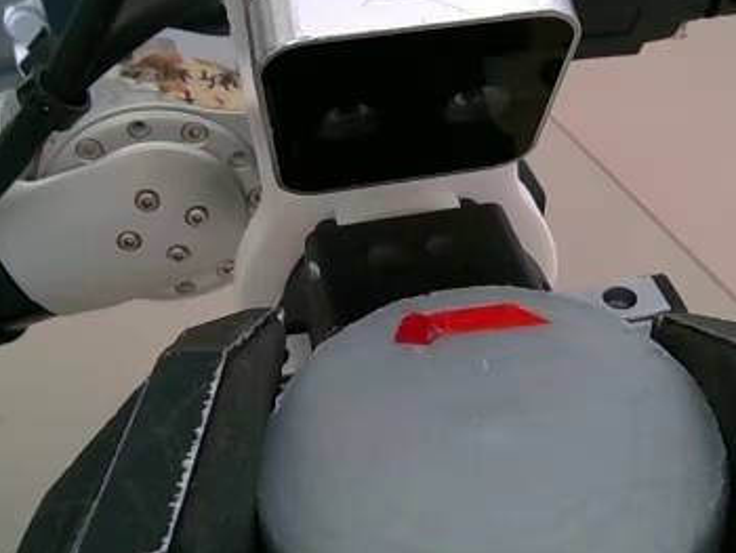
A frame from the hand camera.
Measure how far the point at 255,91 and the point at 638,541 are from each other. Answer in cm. 7.5 cm
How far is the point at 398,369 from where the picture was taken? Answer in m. The point at 398,369 sits about 0.093 m away.
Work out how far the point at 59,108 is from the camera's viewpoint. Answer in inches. 5.5 in.
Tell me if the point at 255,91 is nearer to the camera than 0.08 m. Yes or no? no
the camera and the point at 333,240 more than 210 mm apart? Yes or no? no
